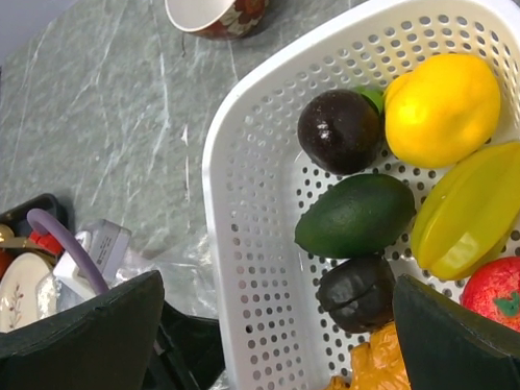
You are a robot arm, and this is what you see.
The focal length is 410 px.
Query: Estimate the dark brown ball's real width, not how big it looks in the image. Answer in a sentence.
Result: That'd be about 0.06 m.
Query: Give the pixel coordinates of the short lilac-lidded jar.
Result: This image doesn't seem to have a short lilac-lidded jar in it.
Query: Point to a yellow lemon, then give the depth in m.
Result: (x=443, y=107), 0.25 m
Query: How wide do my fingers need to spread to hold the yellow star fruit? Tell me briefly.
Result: Best guess: 0.06 m.
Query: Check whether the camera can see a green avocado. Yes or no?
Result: yes
